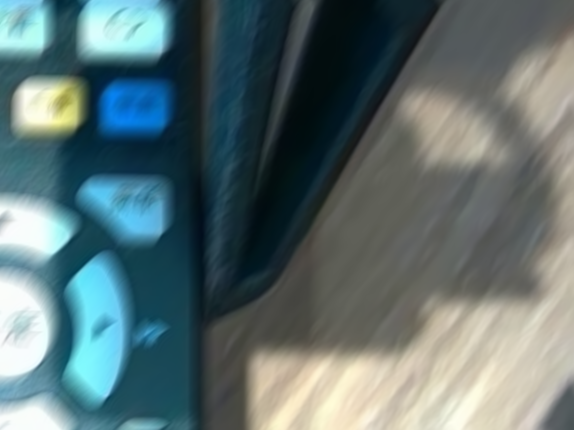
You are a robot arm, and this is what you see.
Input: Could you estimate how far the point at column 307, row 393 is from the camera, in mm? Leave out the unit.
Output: 180
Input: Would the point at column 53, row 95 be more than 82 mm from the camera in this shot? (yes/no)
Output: yes
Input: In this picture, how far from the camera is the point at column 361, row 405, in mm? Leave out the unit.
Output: 179
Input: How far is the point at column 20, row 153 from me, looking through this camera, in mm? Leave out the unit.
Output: 105
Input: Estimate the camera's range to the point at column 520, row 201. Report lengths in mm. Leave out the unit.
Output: 186
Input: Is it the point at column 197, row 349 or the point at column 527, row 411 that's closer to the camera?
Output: point at column 197, row 349
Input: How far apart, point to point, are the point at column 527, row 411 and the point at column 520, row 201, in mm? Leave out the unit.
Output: 37
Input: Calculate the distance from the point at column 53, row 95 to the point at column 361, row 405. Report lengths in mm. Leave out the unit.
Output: 96
